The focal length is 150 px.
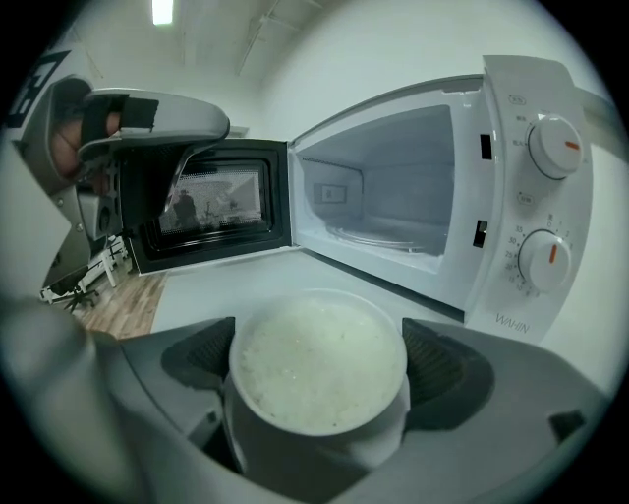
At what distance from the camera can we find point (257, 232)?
0.996ft

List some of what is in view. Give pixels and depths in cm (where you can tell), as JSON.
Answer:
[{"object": "glass turntable", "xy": [384, 236]}, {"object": "microwave", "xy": [393, 187], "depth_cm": 36.7}, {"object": "white table", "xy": [227, 284]}]

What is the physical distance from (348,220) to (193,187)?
38.8 cm

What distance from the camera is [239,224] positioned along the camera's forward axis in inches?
11.14

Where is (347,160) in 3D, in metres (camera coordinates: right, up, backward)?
(0.082, 0.228, -0.333)

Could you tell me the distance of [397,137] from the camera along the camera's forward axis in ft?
0.57

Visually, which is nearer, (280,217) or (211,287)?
(211,287)

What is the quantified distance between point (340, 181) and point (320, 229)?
0.17m

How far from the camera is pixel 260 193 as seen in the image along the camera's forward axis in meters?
0.29

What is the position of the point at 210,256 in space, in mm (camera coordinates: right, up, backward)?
(-208, -8, -262)

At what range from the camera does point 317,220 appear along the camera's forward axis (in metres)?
0.37

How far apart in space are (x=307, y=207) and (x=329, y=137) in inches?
6.48

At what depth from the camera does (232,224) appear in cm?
27.6

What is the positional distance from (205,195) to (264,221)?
0.13m

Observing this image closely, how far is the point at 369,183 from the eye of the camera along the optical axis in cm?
41.9

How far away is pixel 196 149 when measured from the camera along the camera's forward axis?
8.3 centimetres

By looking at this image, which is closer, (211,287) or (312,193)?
(211,287)

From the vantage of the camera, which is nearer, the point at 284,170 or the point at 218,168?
the point at 218,168
